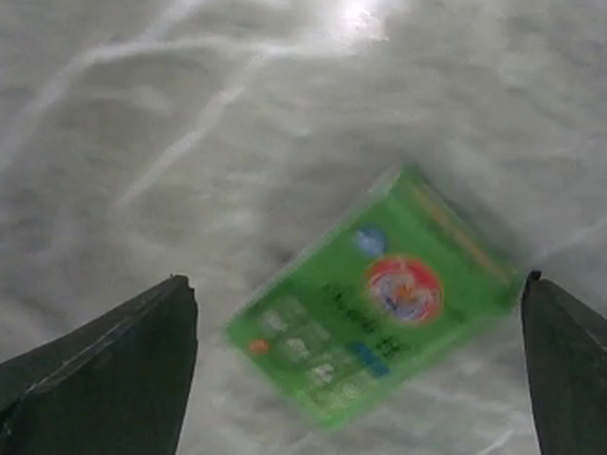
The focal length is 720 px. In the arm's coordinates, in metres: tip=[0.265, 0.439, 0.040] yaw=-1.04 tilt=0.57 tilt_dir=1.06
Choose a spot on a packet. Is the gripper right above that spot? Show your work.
Packet: at (371, 296)
Where the gripper would land: (357, 293)
Error right in the image ≈ 0.004 m
Error up in the image ≈ 0.000 m
Image right, in the arm's axes = (cos(yaw), sin(yaw)) = (cos(-1.04), sin(-1.04)) = (0.506, -0.862)
Image up, in the arm's axes = (-sin(yaw), cos(yaw)) = (0.862, 0.506)
Move = error right × image right + error up × image up = 0.004 × (0.506, -0.862) + 0.000 × (0.862, 0.506) = (0.002, -0.003) m
New position = tip + move = (0.265, 0.439) + (0.002, -0.003) = (0.267, 0.436) m
Distance to move = √(0.002² + (-0.003)²) = 0.004 m
Lined up (within 0.02 m)? 0.004 < 0.02, so yes
